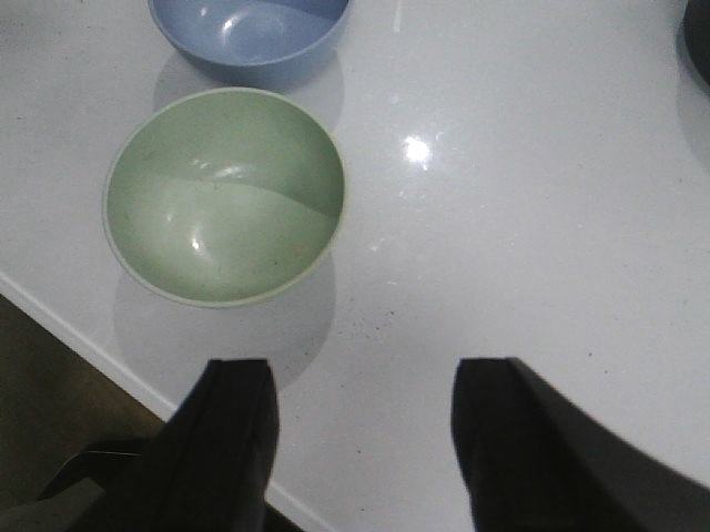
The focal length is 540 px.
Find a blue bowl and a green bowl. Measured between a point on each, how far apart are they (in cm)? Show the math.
Blue bowl: at (255, 43), depth ≈ 41.3 cm
Green bowl: at (225, 191), depth ≈ 36.0 cm
Difference in the image plane ≈ 11.7 cm
Depth difference = 41.3 - 36.0 = 5.3 cm
Distance = √(difference in the image plane² + depth difference²) = √(11.7² + 5.3²) = 12.8 cm
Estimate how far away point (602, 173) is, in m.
0.373
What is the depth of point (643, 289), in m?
0.343
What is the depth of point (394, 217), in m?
0.361
